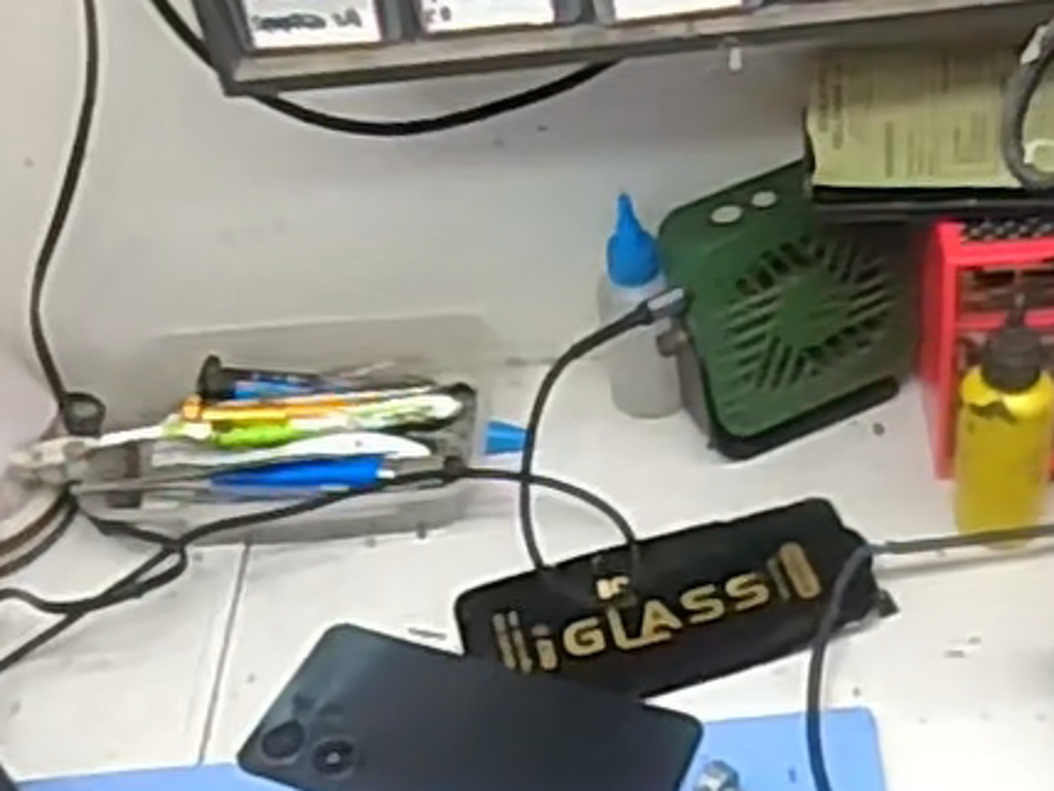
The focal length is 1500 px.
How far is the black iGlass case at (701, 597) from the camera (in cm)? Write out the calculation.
Edges: (477, 658), (868, 561)
Actual size: about 15.9 cm
Size in the image = sqrt((868 - 477)^2 + (658 - 561)^2) = 403 px
Distance = focal length * actual size / size in the image = 1500 * 15.9 / 403 = 59.2 cm
